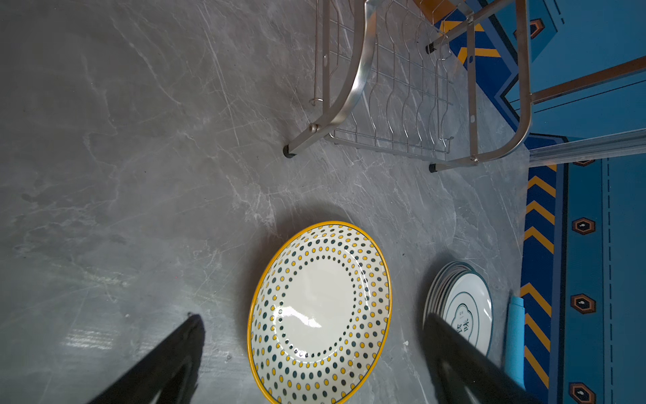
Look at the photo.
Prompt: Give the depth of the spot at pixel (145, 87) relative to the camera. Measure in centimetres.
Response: Approximately 21.7 centimetres.

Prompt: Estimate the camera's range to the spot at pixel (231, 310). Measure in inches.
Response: Approximately 9.8 inches.

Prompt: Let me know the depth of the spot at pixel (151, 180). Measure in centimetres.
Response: Approximately 21.7 centimetres.

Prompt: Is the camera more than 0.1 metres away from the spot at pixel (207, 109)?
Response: Yes.

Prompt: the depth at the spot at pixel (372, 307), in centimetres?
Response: Approximately 32.8 centimetres.

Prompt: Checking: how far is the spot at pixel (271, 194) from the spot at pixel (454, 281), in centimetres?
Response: Approximately 34.2 centimetres.

